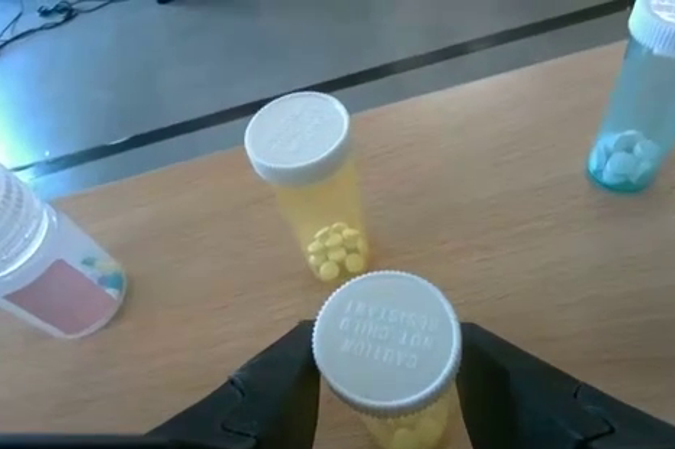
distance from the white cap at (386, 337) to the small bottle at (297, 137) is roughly 2.2 in
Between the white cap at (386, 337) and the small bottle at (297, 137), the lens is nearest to the white cap.
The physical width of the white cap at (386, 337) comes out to 1.1 in.
